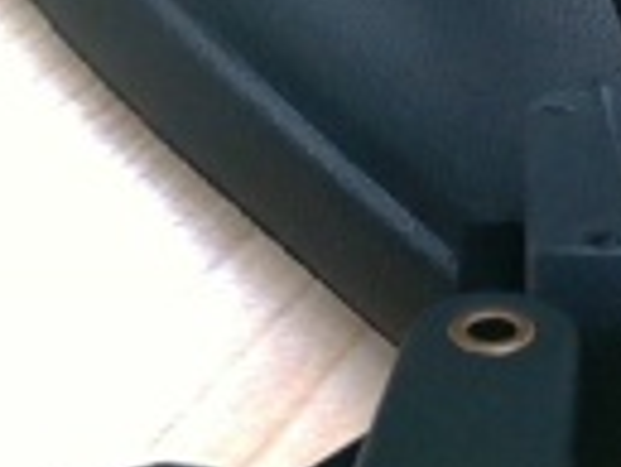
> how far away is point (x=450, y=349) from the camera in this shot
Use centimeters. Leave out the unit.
7.3
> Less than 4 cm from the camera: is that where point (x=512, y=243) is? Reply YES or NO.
NO
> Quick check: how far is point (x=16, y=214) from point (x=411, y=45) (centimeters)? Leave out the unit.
5.1
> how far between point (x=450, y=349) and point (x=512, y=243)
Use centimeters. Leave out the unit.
1.9
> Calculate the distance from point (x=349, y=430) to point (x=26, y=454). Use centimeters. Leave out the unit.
3.6
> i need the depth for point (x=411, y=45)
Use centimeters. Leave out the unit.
12.4
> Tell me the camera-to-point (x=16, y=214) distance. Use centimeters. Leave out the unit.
13.3
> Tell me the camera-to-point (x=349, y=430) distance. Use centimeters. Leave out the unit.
13.0
